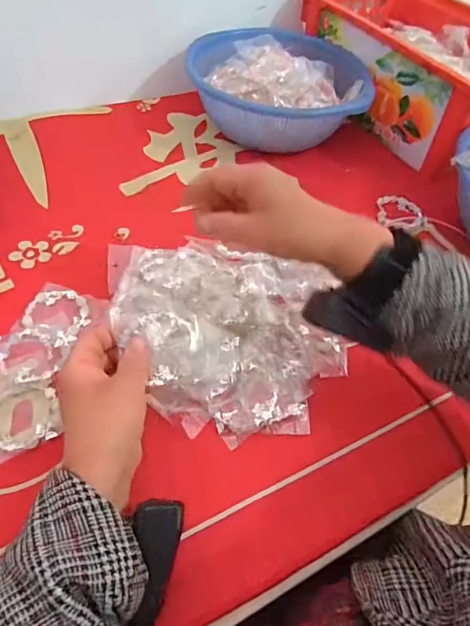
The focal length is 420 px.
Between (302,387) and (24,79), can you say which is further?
(24,79)

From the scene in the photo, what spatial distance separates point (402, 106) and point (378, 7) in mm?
271

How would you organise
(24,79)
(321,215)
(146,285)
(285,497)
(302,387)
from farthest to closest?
(24,79) → (146,285) → (302,387) → (285,497) → (321,215)

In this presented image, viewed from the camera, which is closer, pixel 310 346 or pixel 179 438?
pixel 179 438

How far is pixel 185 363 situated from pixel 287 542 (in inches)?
6.60

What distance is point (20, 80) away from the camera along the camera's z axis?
73.3 cm

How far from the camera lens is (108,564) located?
233 millimetres

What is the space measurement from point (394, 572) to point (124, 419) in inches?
8.20

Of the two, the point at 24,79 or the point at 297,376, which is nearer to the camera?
the point at 297,376

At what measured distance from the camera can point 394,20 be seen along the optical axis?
72.8 cm

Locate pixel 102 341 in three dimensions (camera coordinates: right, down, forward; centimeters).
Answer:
(-10.4, 2.2, 32.7)

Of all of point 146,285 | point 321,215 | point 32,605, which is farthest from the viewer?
point 146,285

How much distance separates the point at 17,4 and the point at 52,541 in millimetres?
821

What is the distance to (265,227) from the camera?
307 millimetres

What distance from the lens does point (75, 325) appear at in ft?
1.327

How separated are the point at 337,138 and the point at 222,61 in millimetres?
204

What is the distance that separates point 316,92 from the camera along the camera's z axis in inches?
22.97

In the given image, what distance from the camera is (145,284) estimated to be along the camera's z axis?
0.414 meters

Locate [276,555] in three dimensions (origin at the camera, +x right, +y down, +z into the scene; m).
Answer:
(0.031, 0.185, 0.317)

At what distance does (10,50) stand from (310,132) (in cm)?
54.3

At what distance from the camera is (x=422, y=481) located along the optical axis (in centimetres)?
34.4

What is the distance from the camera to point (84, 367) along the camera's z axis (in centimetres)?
29.8

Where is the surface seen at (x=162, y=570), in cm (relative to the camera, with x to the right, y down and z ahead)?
(-4.6, 16.3, 26.5)
